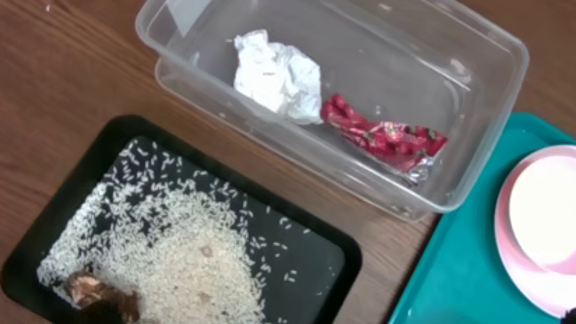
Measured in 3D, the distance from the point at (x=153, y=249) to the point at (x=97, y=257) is 50 millimeters.
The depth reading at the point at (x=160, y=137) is 469 millimeters.
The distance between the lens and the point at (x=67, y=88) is 484 millimeters.
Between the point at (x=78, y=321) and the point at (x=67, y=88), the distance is 450 millimeters.
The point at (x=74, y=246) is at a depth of 446 millimeters.
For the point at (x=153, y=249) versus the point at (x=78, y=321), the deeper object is the point at (x=153, y=249).
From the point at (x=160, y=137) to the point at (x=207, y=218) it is 94 millimeters.
